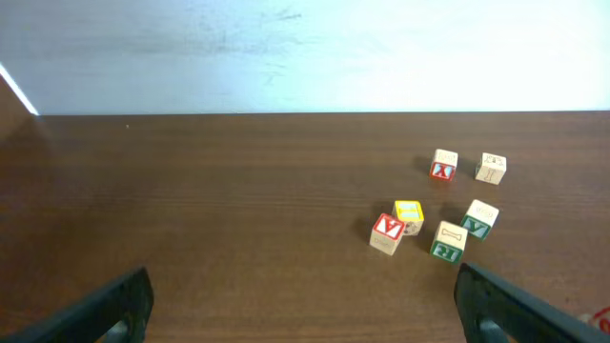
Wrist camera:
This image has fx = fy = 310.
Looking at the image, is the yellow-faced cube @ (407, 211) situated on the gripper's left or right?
right
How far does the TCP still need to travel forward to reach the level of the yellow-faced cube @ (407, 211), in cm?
approximately 24.5 centimetres
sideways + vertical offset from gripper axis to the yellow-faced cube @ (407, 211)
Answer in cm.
right: 12.3 centimetres, down: 13.4 centimetres
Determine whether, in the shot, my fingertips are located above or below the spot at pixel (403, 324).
above
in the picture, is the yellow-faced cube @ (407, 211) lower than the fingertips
no
